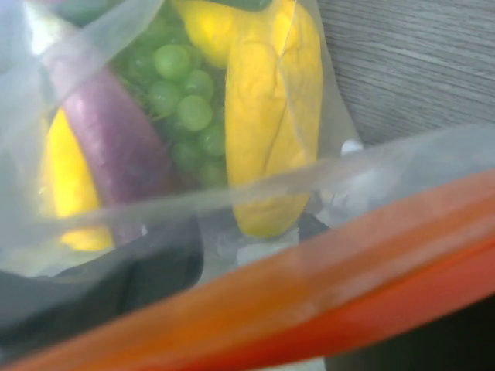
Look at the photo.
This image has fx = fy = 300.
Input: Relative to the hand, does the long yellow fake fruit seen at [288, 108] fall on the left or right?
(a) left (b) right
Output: (b) right
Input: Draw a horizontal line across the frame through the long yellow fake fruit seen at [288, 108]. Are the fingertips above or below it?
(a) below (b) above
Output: (a) below
